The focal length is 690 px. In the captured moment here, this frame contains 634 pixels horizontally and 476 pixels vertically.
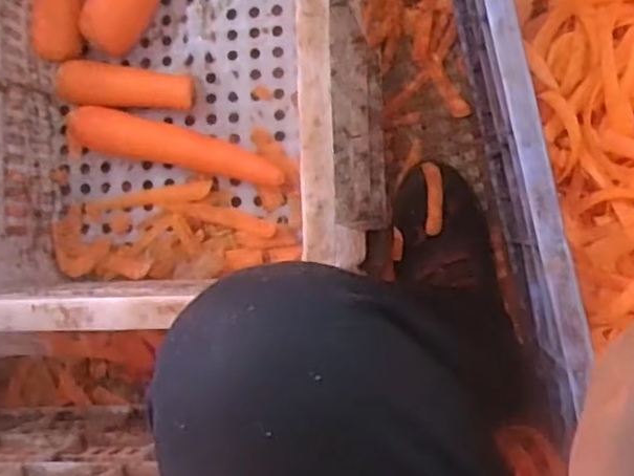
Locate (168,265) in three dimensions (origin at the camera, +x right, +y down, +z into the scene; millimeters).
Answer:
(-138, 26, 642)

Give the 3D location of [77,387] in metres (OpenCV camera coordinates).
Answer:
(-0.234, 0.146, 0.680)

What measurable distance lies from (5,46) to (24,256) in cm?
18.9

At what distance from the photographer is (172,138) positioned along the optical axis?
654 millimetres

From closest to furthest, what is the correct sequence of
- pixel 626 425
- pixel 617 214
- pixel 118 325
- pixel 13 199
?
1. pixel 626 425
2. pixel 118 325
3. pixel 617 214
4. pixel 13 199

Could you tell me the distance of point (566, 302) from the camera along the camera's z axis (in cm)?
36.7

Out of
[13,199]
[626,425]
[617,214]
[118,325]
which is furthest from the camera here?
[13,199]

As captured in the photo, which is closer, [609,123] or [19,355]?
[609,123]

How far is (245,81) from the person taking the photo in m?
0.650

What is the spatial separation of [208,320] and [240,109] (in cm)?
42.7

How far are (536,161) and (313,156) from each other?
121 mm

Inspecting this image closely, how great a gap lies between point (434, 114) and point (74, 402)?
44.2 cm

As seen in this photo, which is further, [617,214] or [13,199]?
[13,199]

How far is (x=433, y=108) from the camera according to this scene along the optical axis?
639 mm

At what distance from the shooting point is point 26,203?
25.05 inches

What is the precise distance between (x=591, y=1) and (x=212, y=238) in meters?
0.389

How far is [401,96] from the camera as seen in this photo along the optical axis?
2.117 ft

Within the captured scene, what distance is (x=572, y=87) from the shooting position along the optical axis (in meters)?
0.569

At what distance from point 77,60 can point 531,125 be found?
17.60 inches

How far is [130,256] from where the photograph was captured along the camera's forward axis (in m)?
0.653

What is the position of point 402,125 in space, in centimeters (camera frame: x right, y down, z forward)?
(8.1, -10.6, 64.4)

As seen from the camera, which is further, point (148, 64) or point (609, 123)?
point (148, 64)

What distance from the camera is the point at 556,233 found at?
367 millimetres
